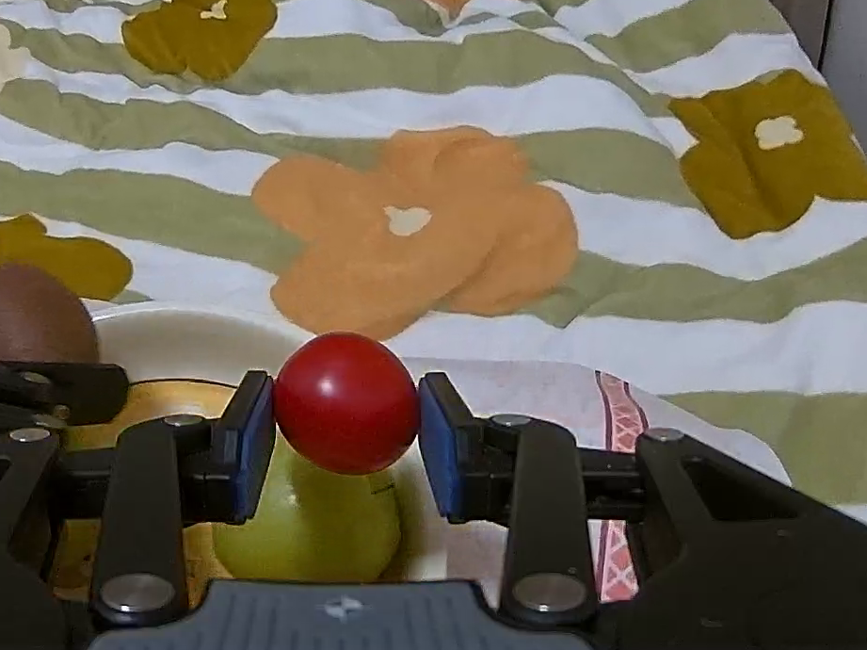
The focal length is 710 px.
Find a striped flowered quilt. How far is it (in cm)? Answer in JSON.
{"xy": [500, 138], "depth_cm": 64.4}
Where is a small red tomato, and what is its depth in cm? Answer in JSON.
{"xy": [343, 398], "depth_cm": 13.3}
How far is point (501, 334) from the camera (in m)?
0.508
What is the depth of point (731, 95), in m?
0.656
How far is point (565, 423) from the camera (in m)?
0.247
